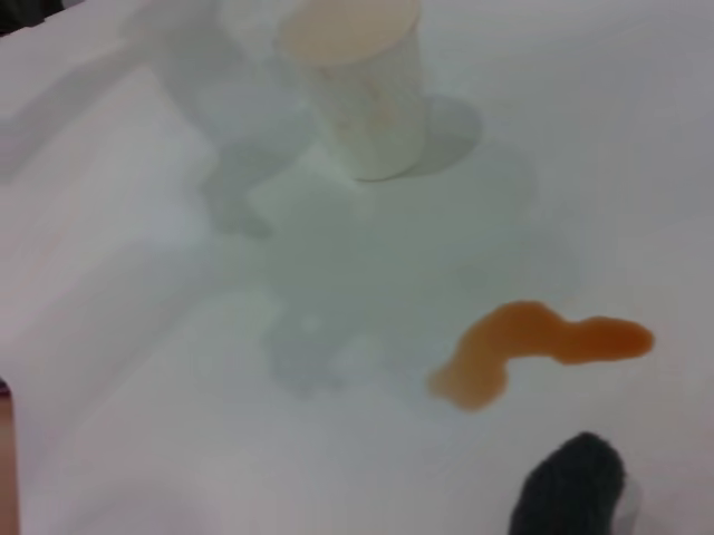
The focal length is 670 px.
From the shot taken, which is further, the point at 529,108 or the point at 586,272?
the point at 529,108

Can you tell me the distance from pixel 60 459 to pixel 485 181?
0.241m

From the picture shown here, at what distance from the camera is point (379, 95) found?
322mm

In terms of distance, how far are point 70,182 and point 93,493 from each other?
0.758 ft

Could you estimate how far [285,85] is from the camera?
0.459 metres

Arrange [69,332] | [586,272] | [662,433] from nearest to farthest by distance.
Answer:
1. [662,433]
2. [586,272]
3. [69,332]

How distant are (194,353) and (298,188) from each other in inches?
4.51

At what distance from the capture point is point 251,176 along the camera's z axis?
1.316ft

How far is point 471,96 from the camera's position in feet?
1.320

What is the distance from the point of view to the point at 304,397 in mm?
291

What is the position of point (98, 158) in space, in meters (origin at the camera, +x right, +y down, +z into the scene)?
(-0.176, -0.074, 0.452)

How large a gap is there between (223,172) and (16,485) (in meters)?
0.202

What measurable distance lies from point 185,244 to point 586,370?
0.221 metres

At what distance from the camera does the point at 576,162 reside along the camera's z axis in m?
0.346

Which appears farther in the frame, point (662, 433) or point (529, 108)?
point (529, 108)

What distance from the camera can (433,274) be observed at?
31.8cm

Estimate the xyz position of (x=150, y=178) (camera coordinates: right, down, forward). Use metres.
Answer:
(-0.134, -0.057, 0.424)

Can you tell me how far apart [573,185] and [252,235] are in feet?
0.554

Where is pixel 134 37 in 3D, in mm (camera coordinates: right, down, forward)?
(-188, -190, 558)

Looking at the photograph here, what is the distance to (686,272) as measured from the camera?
0.288 metres

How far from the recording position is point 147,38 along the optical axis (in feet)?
1.807

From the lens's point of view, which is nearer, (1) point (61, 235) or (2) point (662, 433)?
(2) point (662, 433)

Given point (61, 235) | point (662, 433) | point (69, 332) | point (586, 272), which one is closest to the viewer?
point (662, 433)
